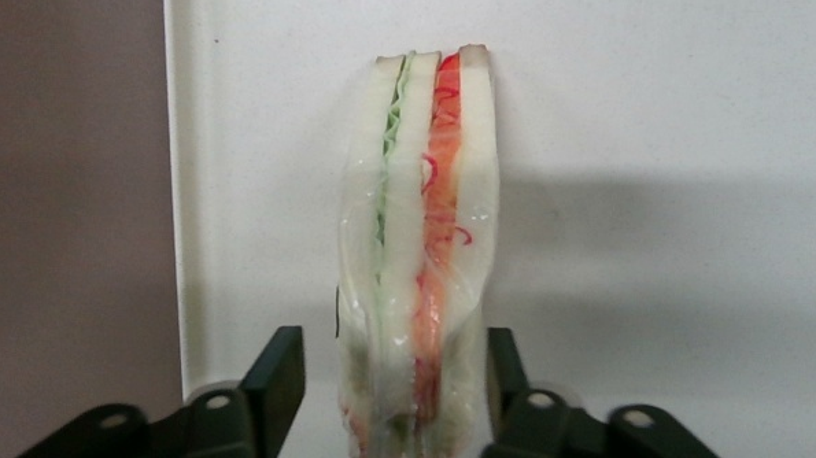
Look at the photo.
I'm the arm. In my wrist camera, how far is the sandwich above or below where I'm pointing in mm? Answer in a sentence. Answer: I'd say 31 mm up.
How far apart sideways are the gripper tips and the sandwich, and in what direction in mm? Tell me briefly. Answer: Something like 6 mm right.
